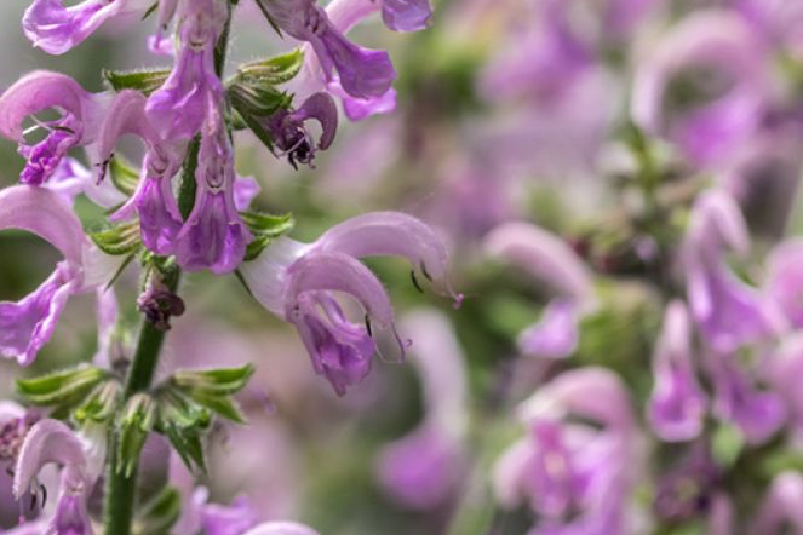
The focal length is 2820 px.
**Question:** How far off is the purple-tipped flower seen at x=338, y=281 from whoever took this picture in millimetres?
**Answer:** 353 millimeters

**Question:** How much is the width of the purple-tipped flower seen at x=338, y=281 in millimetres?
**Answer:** 21 millimeters

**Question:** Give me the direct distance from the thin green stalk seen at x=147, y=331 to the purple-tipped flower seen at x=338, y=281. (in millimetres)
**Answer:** 26 millimeters

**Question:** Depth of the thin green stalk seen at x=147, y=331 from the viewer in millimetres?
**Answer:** 344 millimeters

